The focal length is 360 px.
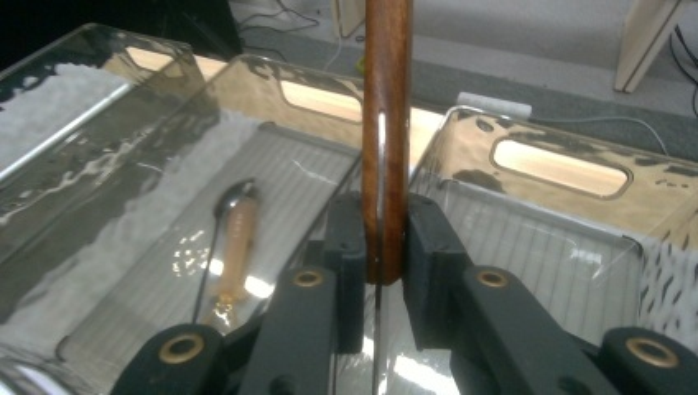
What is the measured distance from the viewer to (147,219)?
277 mm

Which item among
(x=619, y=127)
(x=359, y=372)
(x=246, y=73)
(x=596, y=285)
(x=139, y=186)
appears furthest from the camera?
(x=619, y=127)

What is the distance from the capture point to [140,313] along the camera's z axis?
10.00 inches

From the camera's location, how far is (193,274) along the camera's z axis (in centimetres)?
26.9

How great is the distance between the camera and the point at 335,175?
318 mm

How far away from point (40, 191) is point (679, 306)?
15.88 inches

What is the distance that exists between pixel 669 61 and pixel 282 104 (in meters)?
1.806

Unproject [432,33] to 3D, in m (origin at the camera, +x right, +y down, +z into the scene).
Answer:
(0.400, -0.788, 1.710)

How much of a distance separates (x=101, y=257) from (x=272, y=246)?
12.0 centimetres

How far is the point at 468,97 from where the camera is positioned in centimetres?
140.0

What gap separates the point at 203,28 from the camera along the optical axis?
4.374ft

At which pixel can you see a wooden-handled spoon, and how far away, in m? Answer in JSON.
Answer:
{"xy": [234, 239], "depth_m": 0.265}

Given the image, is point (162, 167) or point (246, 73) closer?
point (162, 167)

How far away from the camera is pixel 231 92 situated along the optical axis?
1.039 ft

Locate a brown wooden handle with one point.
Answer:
(387,124)

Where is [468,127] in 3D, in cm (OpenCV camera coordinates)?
(8.5, -5.0, 25.5)

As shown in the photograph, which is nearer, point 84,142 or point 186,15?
point 84,142

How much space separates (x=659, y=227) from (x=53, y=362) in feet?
1.348

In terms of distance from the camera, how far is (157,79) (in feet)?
1.009
